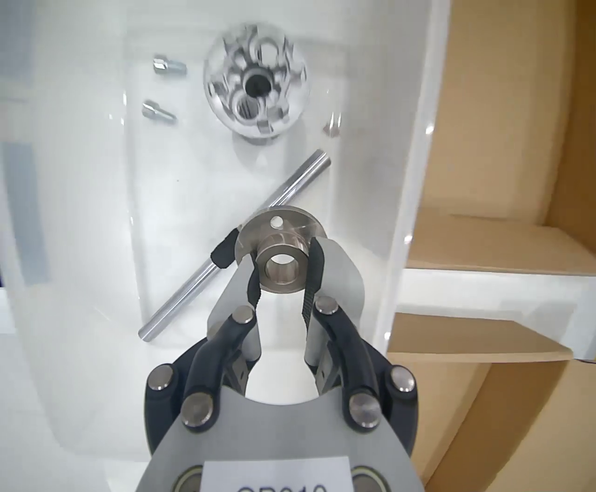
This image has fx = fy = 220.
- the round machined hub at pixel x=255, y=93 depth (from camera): 5 in
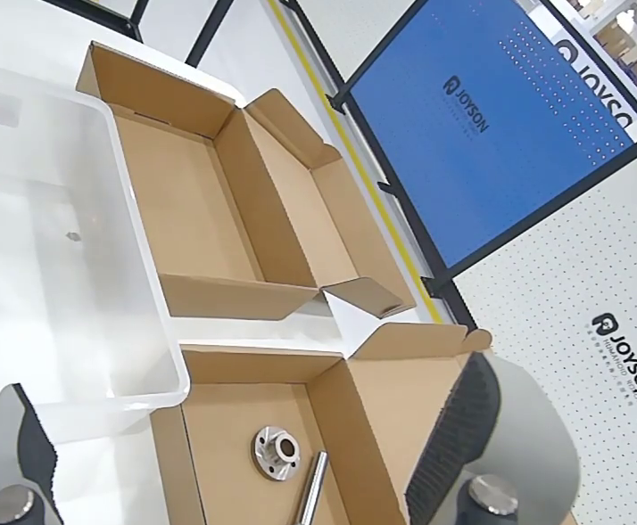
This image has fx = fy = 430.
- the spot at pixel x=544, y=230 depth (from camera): 86 in
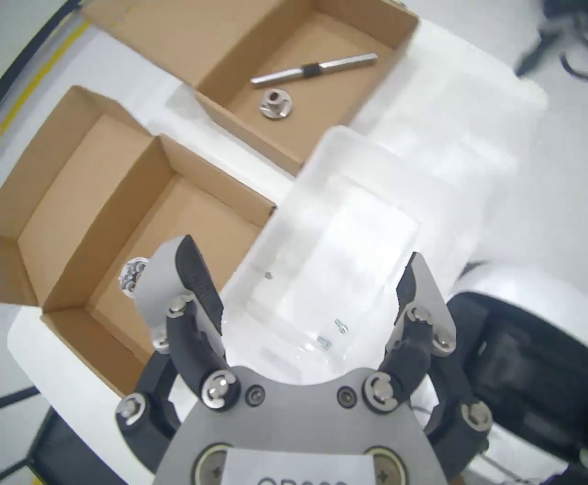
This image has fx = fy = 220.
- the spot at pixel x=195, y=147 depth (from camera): 16 in
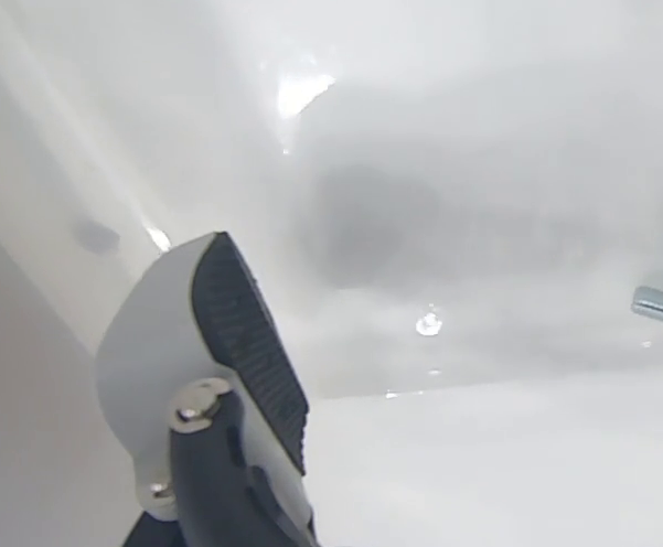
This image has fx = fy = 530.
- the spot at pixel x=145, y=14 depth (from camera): 5 in
